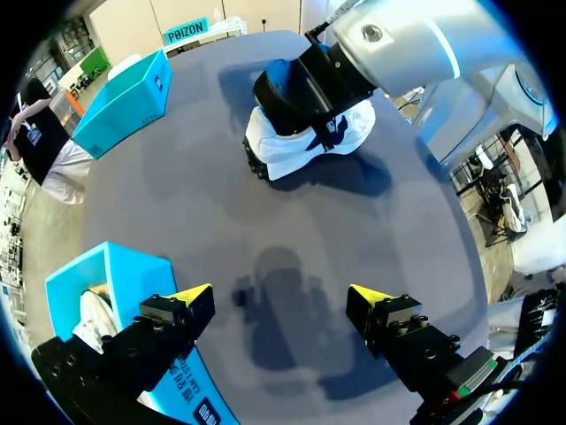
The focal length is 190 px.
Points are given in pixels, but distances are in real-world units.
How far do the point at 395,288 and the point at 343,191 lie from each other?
7.56 inches

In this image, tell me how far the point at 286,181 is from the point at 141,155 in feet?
1.224

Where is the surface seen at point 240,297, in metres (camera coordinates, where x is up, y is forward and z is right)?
(-0.119, 0.256, -0.060)

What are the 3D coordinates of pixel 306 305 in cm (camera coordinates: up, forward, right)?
(-12.9, 25.2, 3.7)

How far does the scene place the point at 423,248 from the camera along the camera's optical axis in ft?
0.904

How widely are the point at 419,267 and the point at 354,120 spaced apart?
296mm

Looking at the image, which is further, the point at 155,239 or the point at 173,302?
the point at 155,239

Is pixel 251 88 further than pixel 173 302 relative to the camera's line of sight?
Yes

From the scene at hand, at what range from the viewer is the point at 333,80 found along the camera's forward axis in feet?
0.440

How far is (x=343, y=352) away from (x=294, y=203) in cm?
25.9

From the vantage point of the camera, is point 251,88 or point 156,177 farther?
point 251,88

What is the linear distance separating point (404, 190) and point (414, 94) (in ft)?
7.358

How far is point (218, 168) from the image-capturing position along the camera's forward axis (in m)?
0.329

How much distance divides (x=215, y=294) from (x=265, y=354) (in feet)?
0.398

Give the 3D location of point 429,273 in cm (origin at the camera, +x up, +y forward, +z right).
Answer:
(-10.6, 26.0, 27.9)

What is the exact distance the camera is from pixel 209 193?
0.312 meters

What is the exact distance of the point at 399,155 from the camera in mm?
343

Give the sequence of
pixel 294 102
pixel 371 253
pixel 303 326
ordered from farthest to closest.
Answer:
pixel 371 253 > pixel 303 326 > pixel 294 102

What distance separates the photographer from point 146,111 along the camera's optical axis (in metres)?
0.349

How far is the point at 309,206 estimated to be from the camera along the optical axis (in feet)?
0.993

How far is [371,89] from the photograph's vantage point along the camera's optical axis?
0.133 meters

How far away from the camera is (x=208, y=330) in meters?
0.236

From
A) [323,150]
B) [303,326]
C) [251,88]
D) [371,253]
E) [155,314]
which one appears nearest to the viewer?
[155,314]
